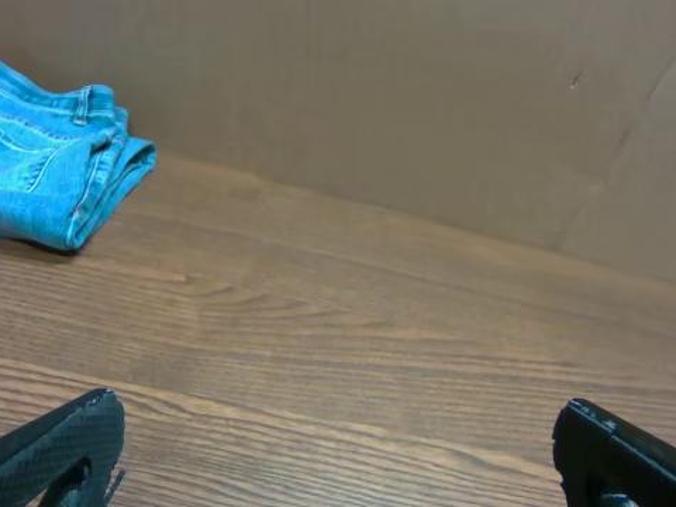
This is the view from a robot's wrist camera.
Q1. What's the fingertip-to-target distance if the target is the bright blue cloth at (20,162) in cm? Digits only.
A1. 41.6

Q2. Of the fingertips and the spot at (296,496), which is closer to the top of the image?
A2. the fingertips

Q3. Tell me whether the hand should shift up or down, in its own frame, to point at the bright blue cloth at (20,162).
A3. down

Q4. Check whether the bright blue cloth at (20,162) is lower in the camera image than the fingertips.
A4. no

